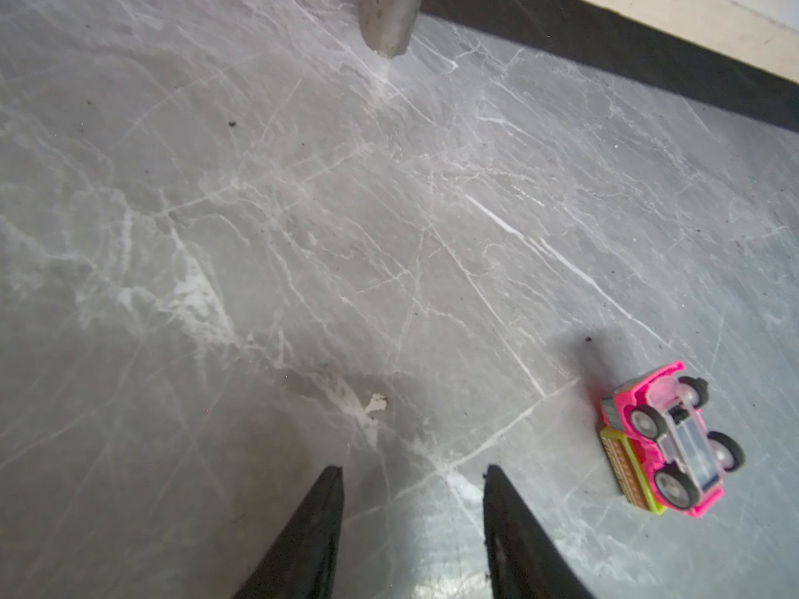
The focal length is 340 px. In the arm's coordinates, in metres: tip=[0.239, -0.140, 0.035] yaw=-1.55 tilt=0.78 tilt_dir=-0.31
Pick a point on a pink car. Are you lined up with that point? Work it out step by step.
Pink car: at (686, 456)
Where the gripper would land if lowered vertically: (388, 468)
Offset right in the image ~ 0.099 m
Offset up in the image ~ 0.003 m
Image right, in the arm's axes = (cos(yaw), sin(yaw)) = (cos(-1.55), sin(-1.55)) = (0.021, -1.000)
Image up, in the arm's axes = (-sin(yaw), cos(yaw)) = (1.000, 0.021)
Move = offset right * image right + offset up * image up = 0.099 * (0.021, -1.000) + 0.003 * (1.000, 0.021) = (0.005, -0.099) m
New position = tip + move = (0.239, -0.140) + (0.005, -0.099) = (0.244, -0.239) m
Distance to move = sqrt(0.005**2 + (-0.099)**2) = 0.099 m
Lined up (within 0.02 m)? 0.099 >= 0.02, so no
